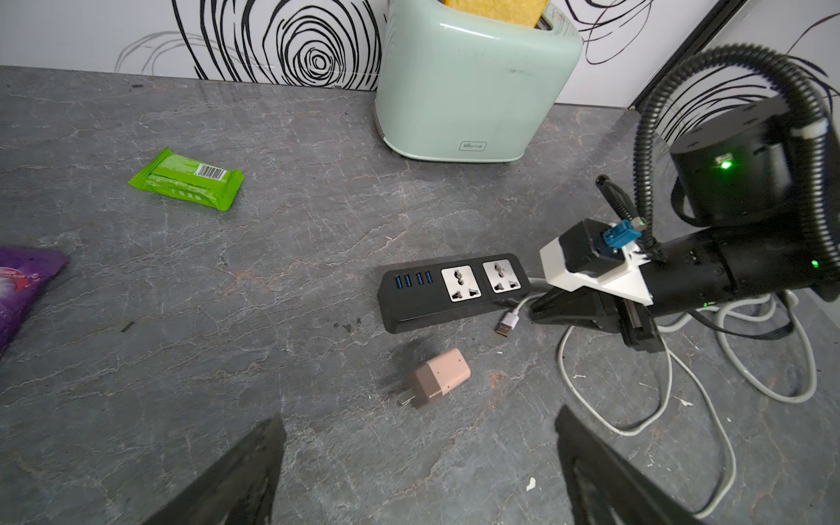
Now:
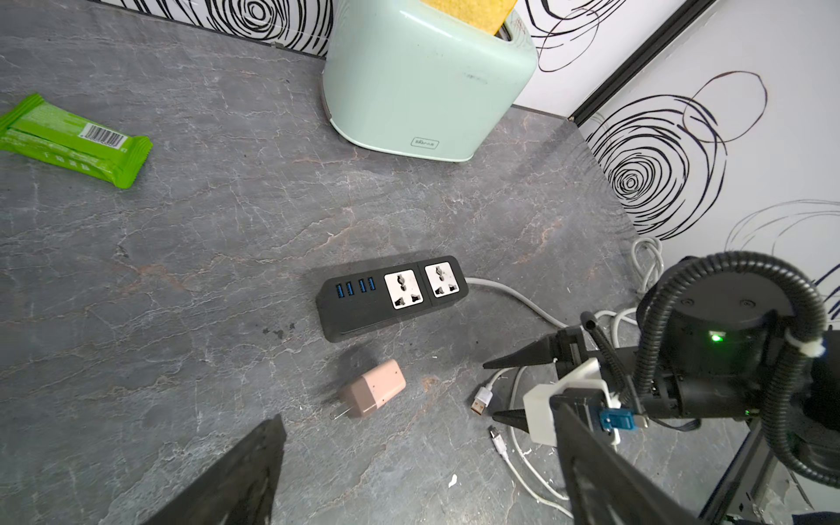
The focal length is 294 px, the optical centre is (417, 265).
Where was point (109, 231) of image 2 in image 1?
[214, 245]
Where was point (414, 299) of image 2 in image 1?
[471, 294]
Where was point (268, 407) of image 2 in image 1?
[341, 394]
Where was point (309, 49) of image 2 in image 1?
[362, 86]
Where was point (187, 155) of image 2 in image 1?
[269, 182]
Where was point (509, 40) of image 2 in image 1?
[549, 29]
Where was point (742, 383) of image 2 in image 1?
moved
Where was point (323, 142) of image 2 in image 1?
[379, 159]
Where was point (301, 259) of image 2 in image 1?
[363, 261]
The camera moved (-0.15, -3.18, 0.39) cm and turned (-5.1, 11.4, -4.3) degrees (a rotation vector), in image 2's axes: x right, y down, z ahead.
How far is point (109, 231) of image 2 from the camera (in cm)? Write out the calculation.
Match in image 1: (214, 245)
Lens distortion: small
With the camera's turn undone = (214, 245) rotated by (5.1, -11.4, 4.3) degrees = (112, 191)
Shift in y = 191 - 231 = -40 px
Pixels from centre = 191 - 265 = -74 px
Depth = (focal length · move down - pixels from centre · move ahead) / shift = (294 · (-3.18) - (-74) · 0.39) / (-40) = (-934.92 - (-28.86)) / (-40) = -906.06 / (-40) = 22.7 cm
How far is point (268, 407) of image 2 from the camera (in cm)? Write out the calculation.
Match in image 1: (341, 394)
Lens distortion: small, but non-square pixels can throw off triangulation
Estimated depth ≈ 23.2 cm
